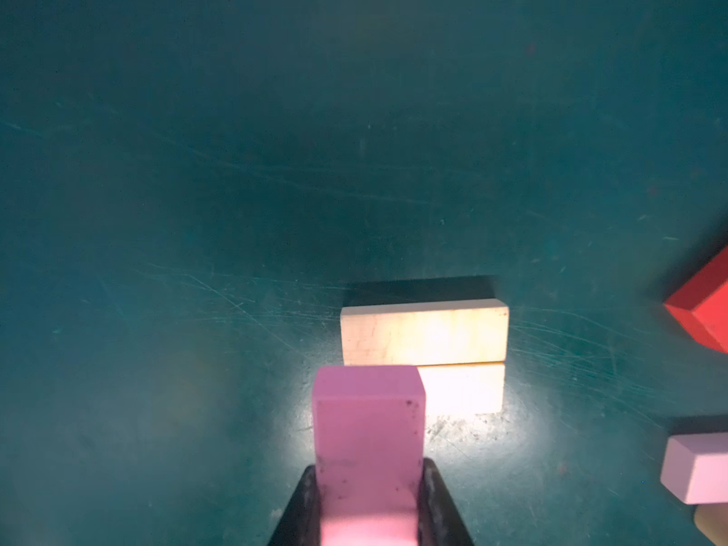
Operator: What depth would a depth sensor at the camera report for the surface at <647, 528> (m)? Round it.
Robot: About 0.17 meters from the camera.
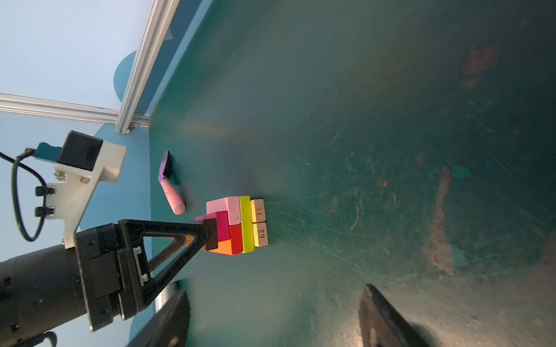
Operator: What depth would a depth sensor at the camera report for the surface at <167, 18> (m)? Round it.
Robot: About 0.37 meters from the camera.
